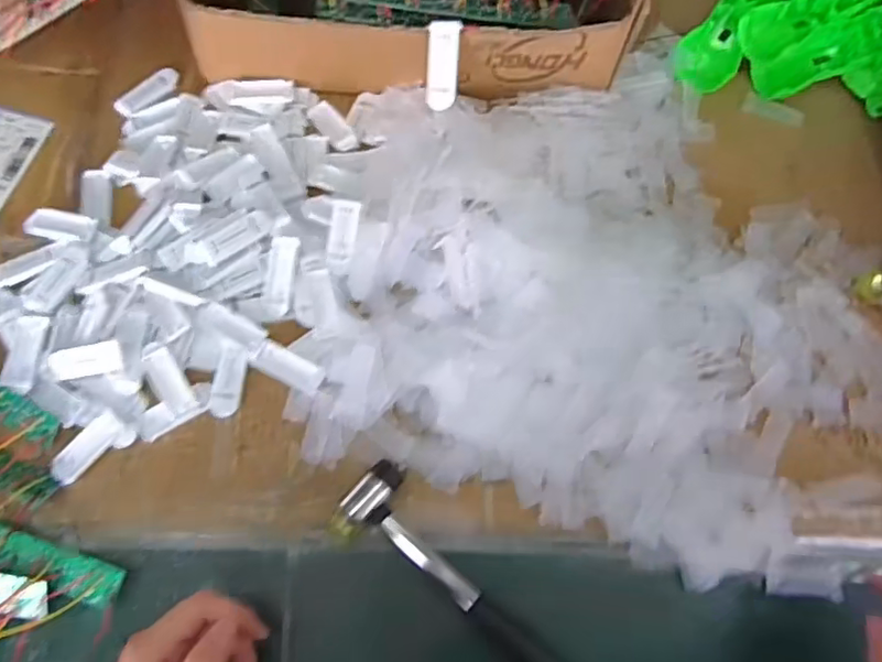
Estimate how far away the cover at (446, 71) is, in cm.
47.0
